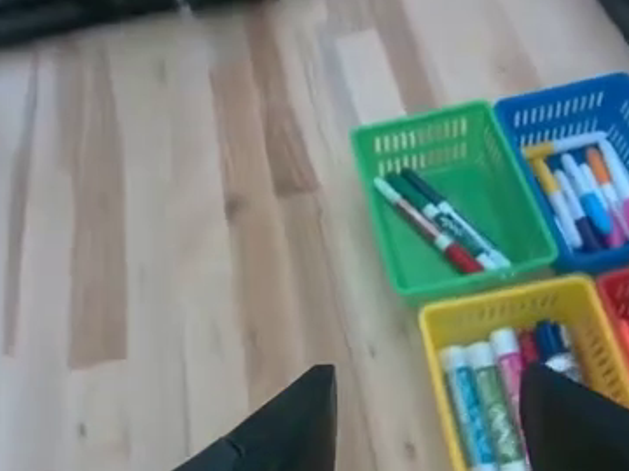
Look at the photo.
What's the lateral misalignment of the red marker @ (x=460, y=257) relative to the jaws in meters? Right 0.054 m.
quick check: the yellow basket @ (x=460, y=320) left or right of the tool tip Right.
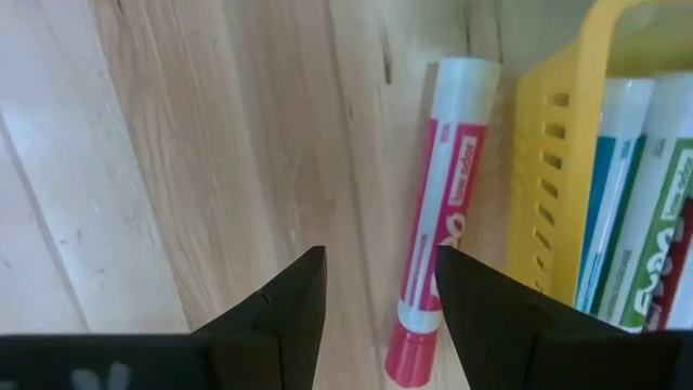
What's the lateral misalignment of the pink marker @ (x=468, y=75) relative to the jaws in meters? Right 0.024 m.
quick check: the yellow basket @ (x=561, y=87) left or right of the tool tip Right.
